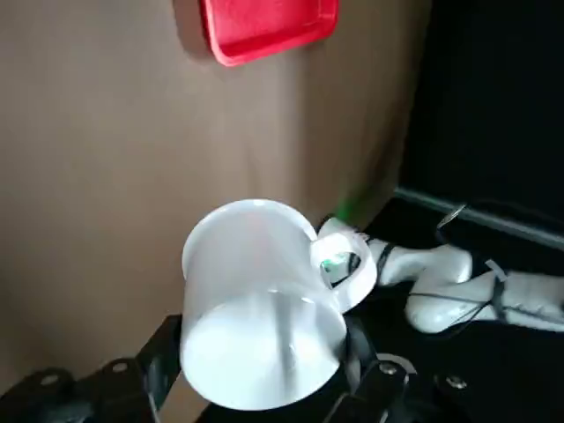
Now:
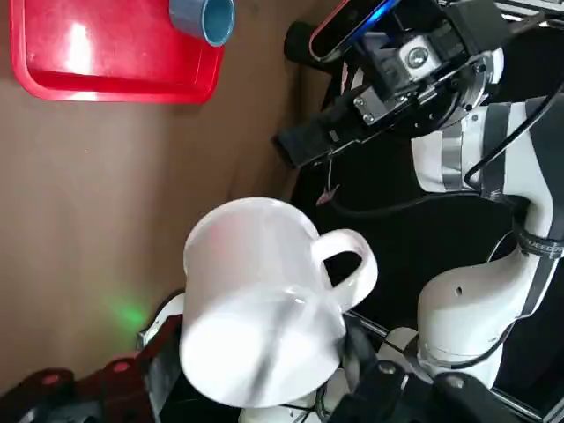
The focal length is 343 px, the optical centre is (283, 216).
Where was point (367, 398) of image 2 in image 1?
on the gripper
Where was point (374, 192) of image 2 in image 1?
[511, 82]
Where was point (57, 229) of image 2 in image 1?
[245, 171]
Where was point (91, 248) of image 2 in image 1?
[267, 185]
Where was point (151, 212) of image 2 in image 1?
[301, 147]
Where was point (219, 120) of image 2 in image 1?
[342, 47]
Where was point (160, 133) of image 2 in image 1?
[300, 74]
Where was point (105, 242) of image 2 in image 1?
[275, 178]
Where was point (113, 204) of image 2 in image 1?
[276, 144]
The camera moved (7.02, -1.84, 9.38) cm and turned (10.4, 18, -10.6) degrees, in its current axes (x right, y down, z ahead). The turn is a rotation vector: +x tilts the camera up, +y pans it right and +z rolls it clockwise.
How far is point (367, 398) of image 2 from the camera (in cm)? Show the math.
Same point in image 1: it moves with the camera, so can't triangulate
Estimated depth ~ 8.3 cm
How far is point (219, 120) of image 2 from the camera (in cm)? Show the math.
Same point in image 1: (342, 47)
Lens distortion: small
Without the rotation = (342, 47) rotated by (-10.4, -18, 10.6) degrees = (256, 124)
Parallax in x = 256 - 219 = 37 px
Pixels from centre = 256 - 283 = -27 px
Depth = (focal length * move right - pixels from centre * move ahead) / parallax = (343 * 7.02 - (-27) * 9.38) / 37 = (2407.86 - (-253.26)) / 37 = 2661.12 / 37 = 71.9 cm
